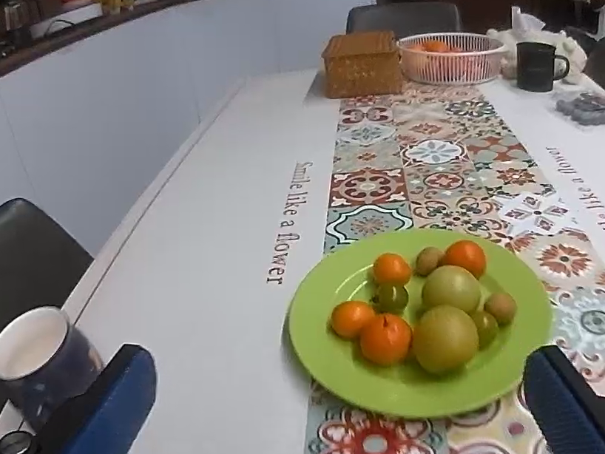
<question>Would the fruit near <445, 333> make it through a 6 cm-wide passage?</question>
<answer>Yep.</answer>
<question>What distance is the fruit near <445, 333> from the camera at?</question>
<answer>Roughly 30.3 cm from the viewpoint.</answer>
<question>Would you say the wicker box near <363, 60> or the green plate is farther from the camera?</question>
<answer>That would be the wicker box.</answer>
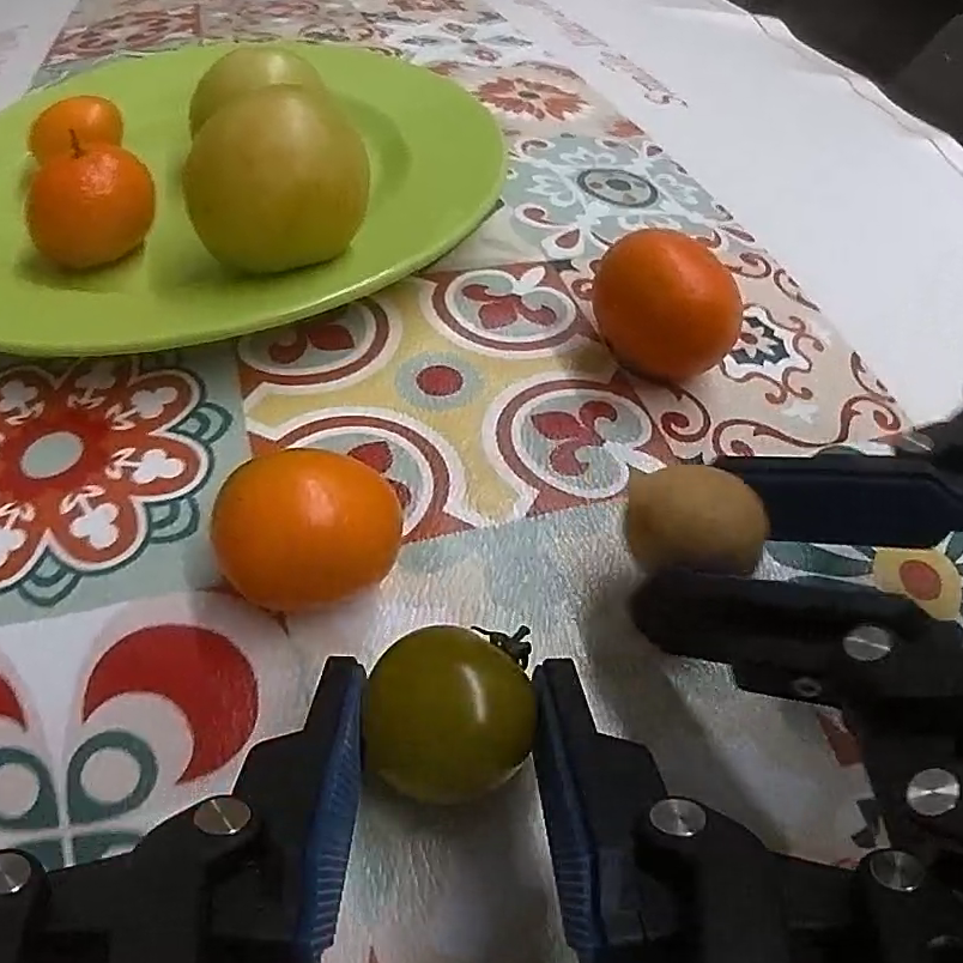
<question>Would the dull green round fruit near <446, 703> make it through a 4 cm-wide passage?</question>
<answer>Yep.</answer>
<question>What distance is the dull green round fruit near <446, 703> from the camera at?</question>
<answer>Roughly 10.3 cm from the viewpoint.</answer>
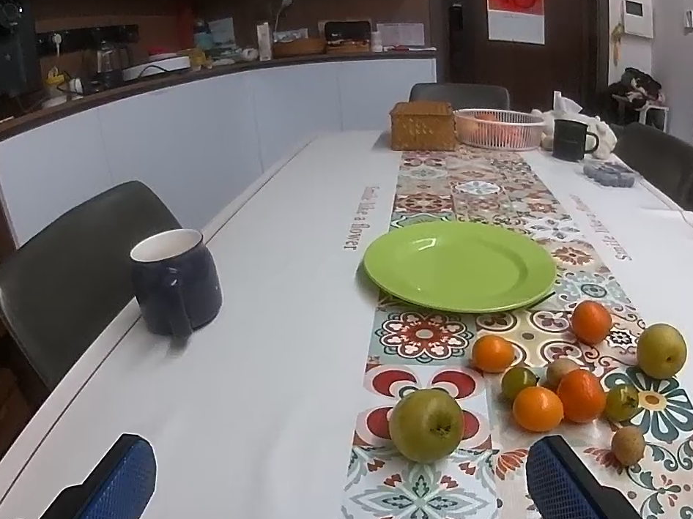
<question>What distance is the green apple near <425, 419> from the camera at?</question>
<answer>Roughly 26.9 cm from the viewpoint.</answer>
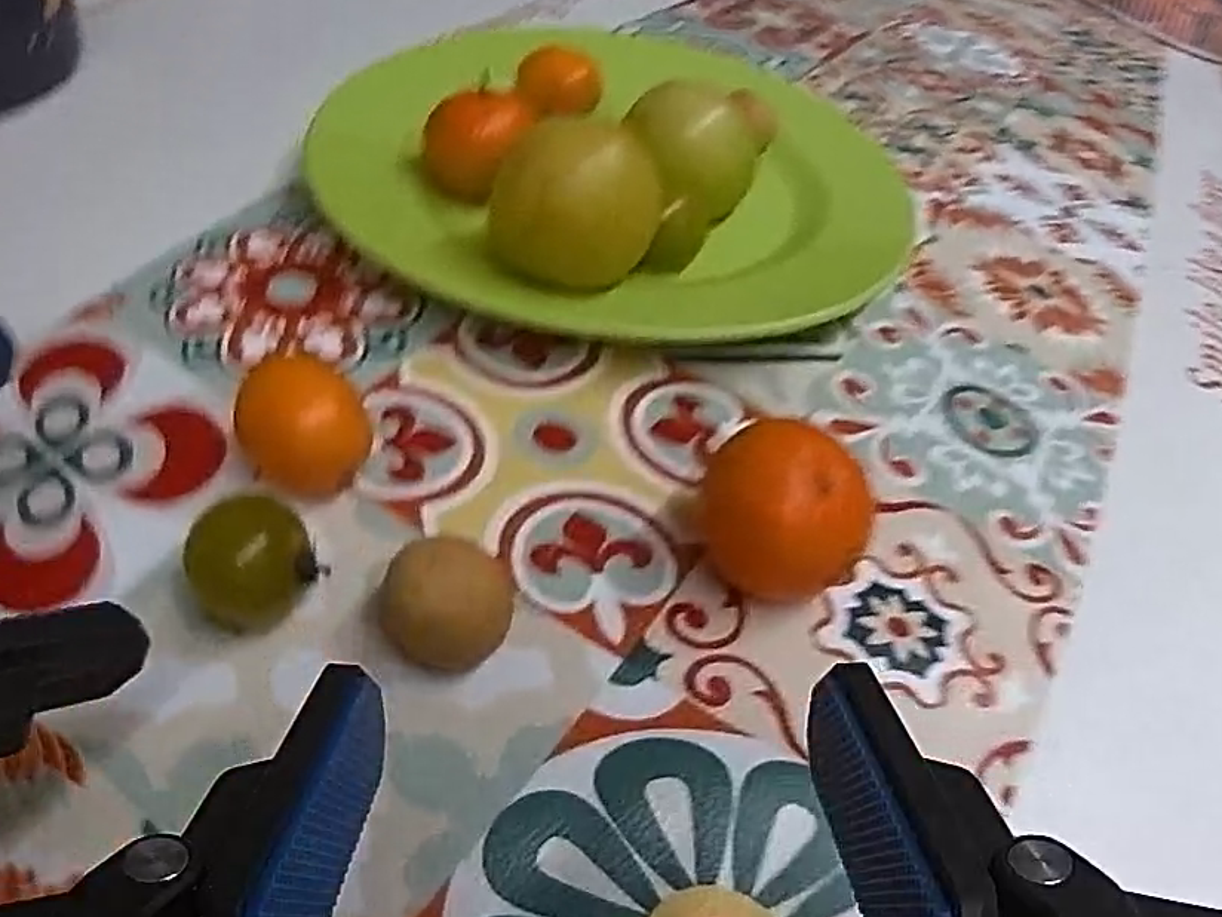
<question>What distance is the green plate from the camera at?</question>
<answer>Roughly 30.1 cm from the viewpoint.</answer>
